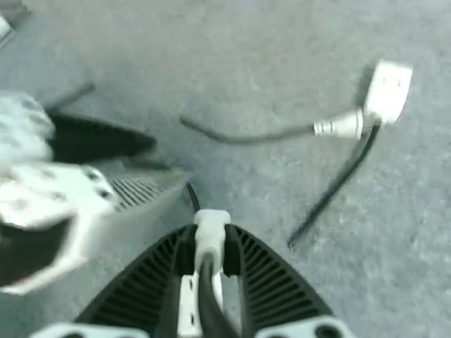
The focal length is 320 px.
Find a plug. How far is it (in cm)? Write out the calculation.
Pixel: (385, 100)
Opposite edges: (379, 120), (396, 63)
Size in pixels = sqrt((396 - 379)**2 + (120 - 63)**2) = 59 px
True size ~ 5.2 cm
Distance from the camera = focal length * true size / size in pixels = 320 * 5.2 / 59 = 28.2 cm
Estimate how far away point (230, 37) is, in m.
0.33
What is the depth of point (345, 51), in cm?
30.6
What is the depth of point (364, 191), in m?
0.24
